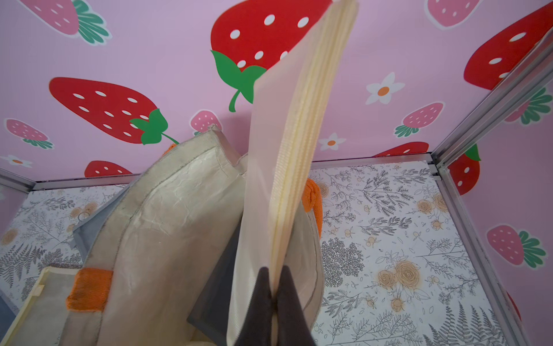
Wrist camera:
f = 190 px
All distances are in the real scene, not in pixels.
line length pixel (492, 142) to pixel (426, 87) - 187 millimetres
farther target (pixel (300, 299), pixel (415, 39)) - Pixel (415, 39)
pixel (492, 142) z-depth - 379 millimetres
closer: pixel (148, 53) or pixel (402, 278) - Pixel (148, 53)
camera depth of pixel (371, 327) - 339 millimetres
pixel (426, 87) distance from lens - 339 millimetres
